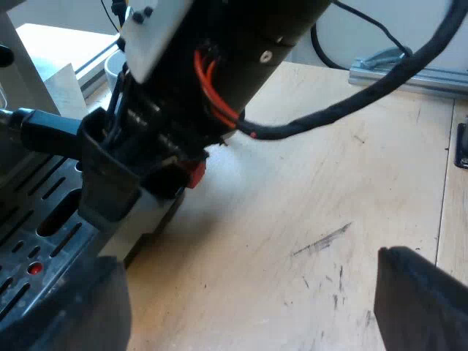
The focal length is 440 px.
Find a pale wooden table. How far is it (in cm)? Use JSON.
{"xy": [306, 189], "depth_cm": 45.6}
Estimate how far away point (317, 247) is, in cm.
40.1
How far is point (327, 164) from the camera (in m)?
0.482
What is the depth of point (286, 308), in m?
0.357
